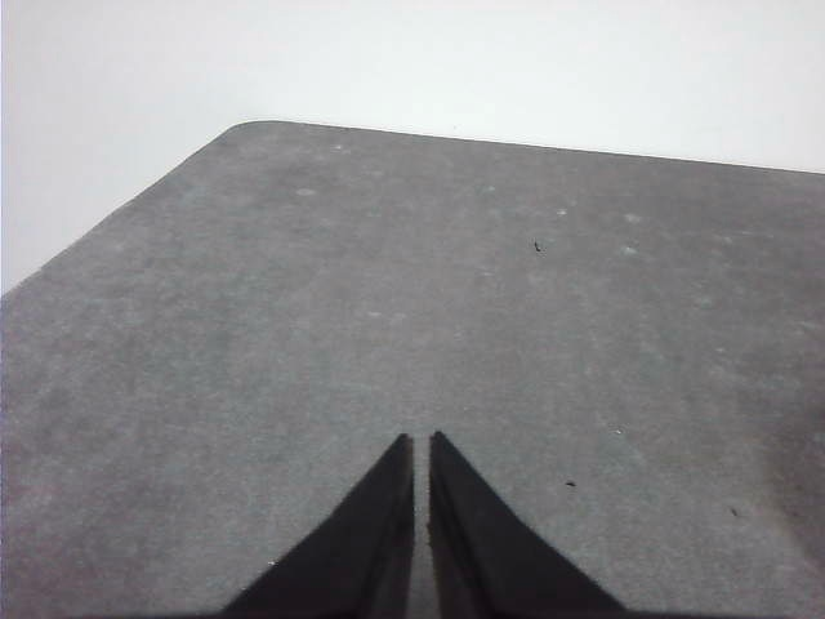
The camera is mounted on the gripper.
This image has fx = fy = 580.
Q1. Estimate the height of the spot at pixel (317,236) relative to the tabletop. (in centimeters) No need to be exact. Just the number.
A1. 0

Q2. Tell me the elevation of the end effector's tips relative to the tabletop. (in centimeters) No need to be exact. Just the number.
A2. 12

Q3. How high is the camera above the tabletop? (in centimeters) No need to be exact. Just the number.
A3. 21

